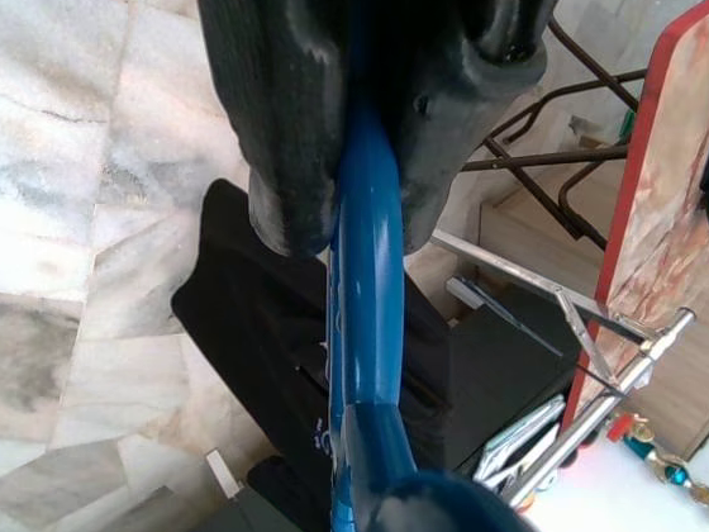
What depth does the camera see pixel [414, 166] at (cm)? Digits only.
7.0
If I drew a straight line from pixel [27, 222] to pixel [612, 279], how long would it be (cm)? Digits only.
86.9
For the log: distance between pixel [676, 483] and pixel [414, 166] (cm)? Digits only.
162.5
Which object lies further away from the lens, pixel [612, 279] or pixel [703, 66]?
pixel [612, 279]
